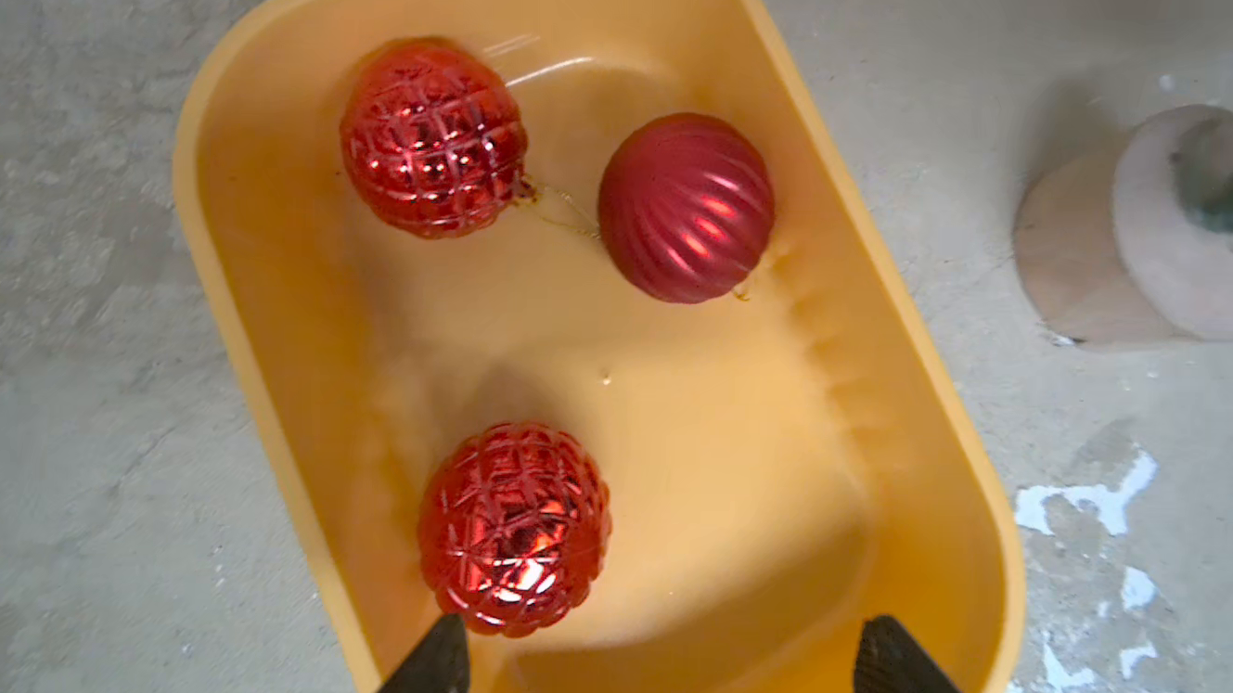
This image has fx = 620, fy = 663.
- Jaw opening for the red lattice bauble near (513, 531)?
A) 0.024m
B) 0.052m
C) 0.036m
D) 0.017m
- B
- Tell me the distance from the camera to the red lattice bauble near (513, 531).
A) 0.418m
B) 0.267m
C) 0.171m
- C
